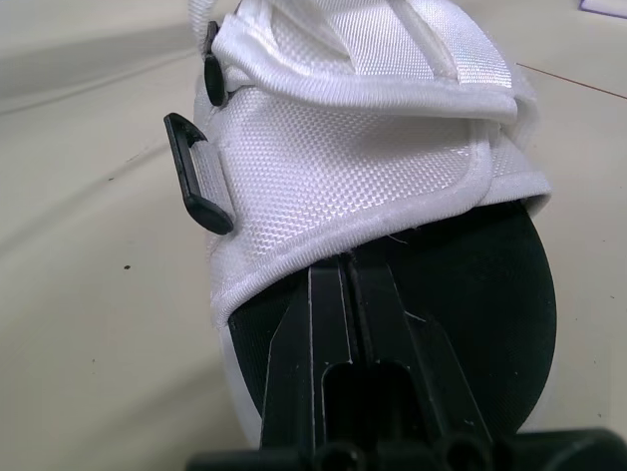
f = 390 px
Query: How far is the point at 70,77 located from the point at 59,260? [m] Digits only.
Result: 0.158
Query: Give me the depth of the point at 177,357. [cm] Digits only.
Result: 11.2
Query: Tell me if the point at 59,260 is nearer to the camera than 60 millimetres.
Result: No
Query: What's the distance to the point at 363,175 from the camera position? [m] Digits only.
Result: 0.092
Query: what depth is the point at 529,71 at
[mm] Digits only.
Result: 245
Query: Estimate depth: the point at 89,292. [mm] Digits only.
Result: 128
